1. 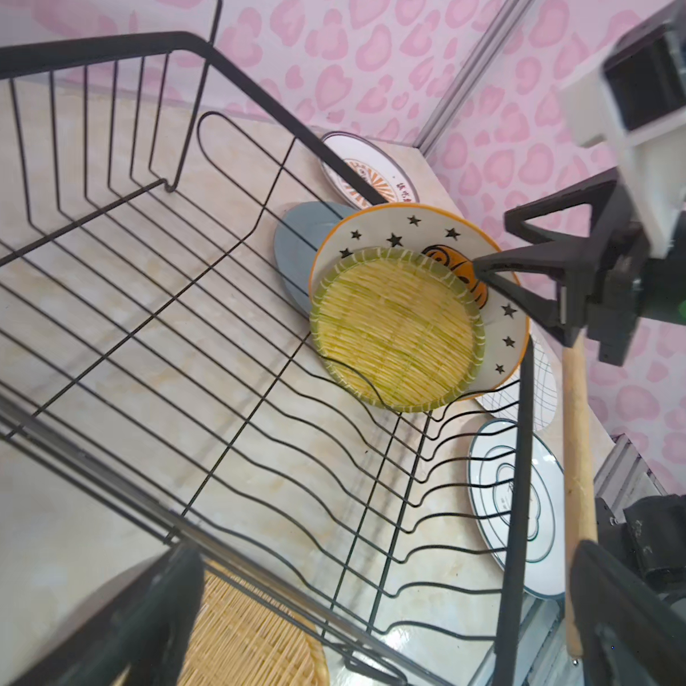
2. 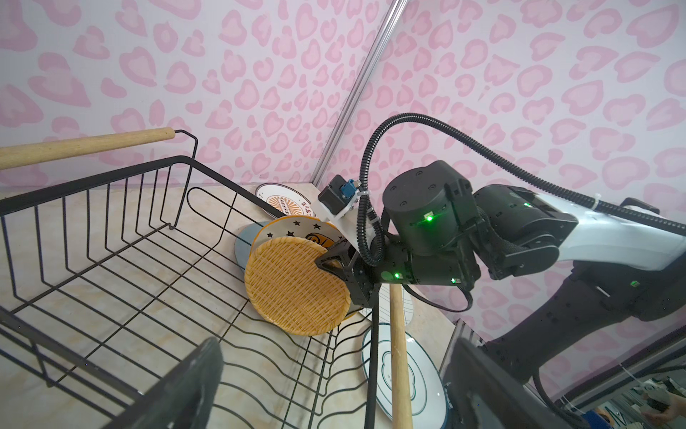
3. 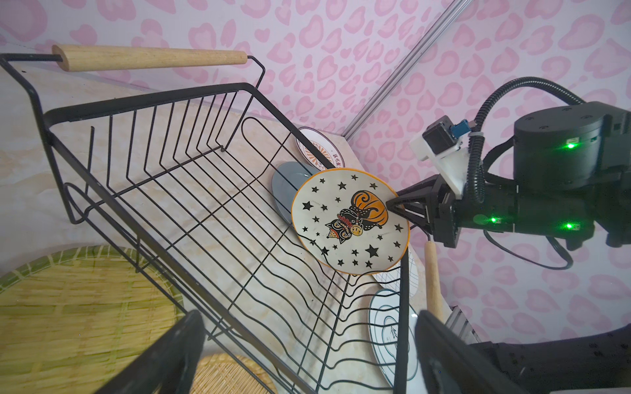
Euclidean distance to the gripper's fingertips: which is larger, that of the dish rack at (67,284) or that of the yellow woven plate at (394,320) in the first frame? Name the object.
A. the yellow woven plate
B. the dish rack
B. the dish rack
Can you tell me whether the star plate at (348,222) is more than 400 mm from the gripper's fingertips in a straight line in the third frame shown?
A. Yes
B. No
B. No
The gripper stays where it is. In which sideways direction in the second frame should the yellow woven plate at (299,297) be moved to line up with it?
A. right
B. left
A. right
